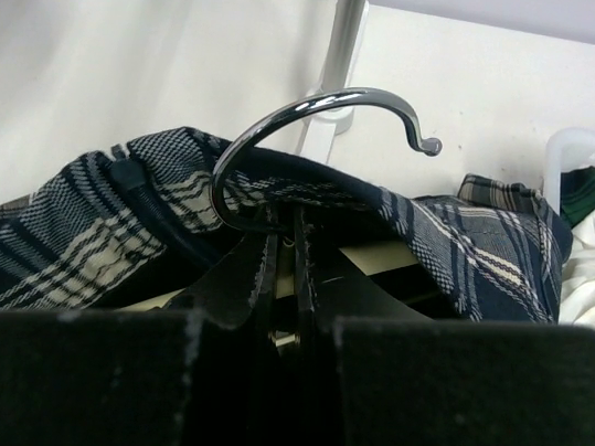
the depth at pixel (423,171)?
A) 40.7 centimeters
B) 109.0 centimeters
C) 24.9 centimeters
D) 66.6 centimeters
A)
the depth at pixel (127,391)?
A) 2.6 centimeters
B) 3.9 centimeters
B)
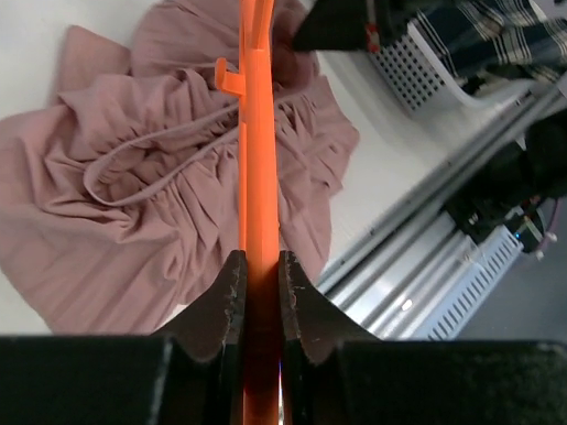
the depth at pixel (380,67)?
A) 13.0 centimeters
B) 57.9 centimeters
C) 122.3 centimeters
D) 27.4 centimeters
B)
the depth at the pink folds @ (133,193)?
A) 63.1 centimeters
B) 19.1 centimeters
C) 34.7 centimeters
C)
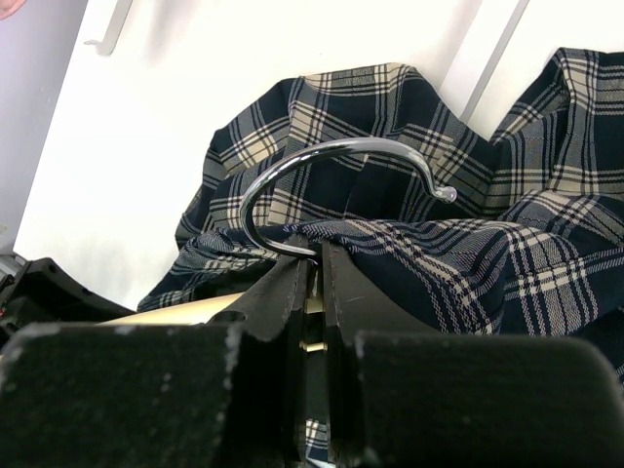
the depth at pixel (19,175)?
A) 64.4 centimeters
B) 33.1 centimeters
A)
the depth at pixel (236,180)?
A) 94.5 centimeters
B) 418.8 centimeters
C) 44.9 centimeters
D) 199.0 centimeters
C)
